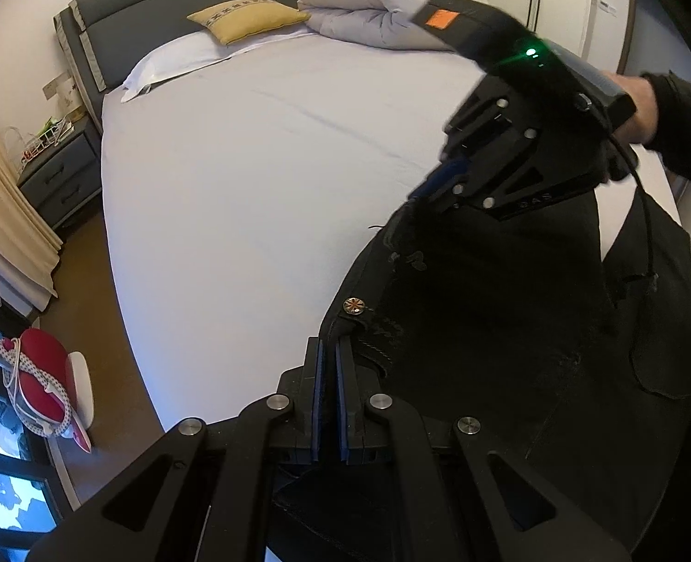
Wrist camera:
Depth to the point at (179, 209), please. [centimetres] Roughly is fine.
Somewhere near 30cm.

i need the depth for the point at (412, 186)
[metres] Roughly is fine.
0.31m, roughly.

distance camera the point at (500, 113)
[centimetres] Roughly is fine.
Approximately 15cm.

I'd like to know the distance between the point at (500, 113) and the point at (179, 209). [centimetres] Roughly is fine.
approx 34cm

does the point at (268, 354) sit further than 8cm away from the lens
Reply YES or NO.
YES

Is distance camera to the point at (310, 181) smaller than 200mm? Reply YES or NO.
NO

